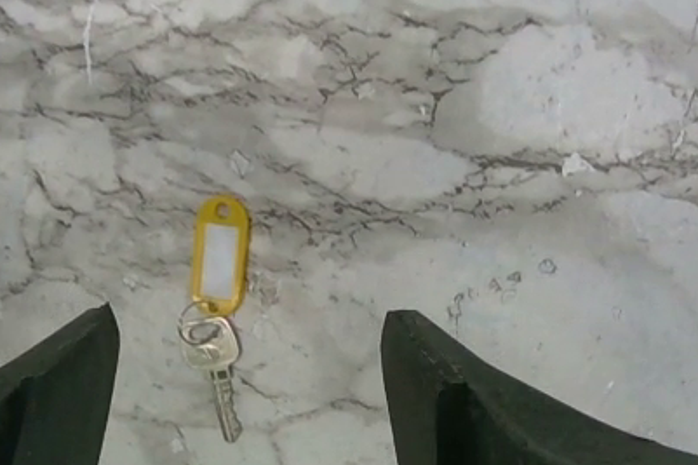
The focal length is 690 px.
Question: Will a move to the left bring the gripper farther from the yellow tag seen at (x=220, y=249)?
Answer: no

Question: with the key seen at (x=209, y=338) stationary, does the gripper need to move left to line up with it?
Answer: yes

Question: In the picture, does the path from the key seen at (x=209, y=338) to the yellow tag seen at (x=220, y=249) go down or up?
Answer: up

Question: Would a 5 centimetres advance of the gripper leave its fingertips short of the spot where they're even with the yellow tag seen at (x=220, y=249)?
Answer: yes

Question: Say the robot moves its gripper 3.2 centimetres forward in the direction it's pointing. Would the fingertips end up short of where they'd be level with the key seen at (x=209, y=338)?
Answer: yes

